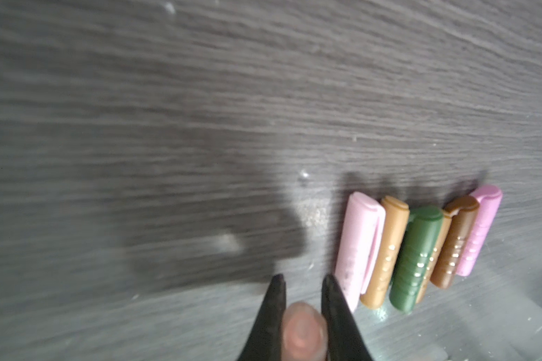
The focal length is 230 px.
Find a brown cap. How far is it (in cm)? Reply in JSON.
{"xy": [462, 209], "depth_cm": 12.6}
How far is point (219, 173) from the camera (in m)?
0.074
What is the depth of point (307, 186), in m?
0.089
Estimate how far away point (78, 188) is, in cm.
6.1
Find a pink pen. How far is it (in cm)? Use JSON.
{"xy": [364, 214], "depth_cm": 9.0}
